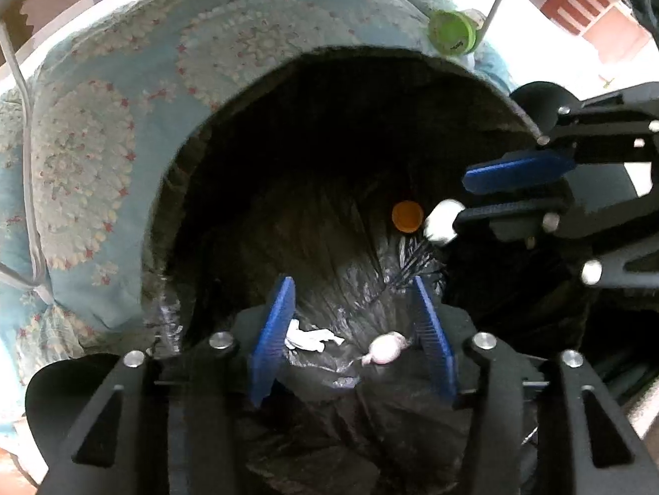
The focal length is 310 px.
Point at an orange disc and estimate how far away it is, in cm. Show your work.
Location: (406, 215)
Edge pixels: (408, 200), (408, 233)
Size in pixels = 233 - 200 = 33 px
Real size ≈ 3.2 cm
Distance from the camera = focal length × real size / size in pixels = 310 × 3.2 / 33 = 30.1 cm
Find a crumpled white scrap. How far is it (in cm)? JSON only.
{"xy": [310, 337], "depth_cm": 24.2}
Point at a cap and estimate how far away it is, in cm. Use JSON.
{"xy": [439, 221], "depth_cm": 14.8}
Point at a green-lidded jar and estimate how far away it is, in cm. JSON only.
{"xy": [450, 33], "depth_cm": 37.4}
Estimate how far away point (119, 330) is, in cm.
21.6
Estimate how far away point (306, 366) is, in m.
0.23
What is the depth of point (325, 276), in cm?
26.6
